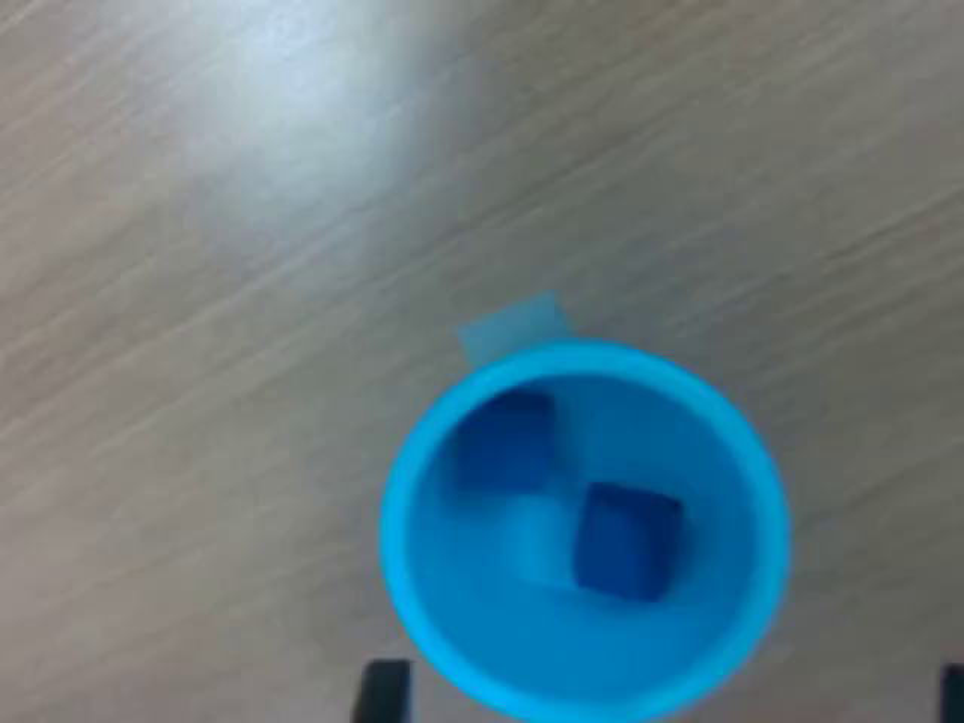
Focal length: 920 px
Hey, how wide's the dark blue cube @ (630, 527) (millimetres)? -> 31
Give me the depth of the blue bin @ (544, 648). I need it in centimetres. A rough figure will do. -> 26
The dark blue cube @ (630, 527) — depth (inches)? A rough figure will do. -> 11
